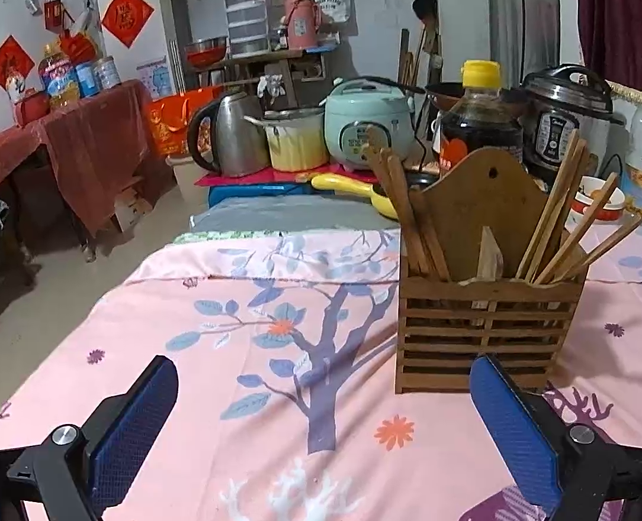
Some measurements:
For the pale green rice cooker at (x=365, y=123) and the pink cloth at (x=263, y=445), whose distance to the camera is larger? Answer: The pale green rice cooker
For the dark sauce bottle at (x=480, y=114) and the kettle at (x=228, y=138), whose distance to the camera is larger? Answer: The kettle
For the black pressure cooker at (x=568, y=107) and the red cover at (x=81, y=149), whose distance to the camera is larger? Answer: The red cover
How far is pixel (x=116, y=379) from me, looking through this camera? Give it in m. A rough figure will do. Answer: Approximately 0.33 m
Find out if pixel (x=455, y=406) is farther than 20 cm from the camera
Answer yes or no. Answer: Yes
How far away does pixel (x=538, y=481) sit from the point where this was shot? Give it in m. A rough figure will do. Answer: Approximately 0.06 m
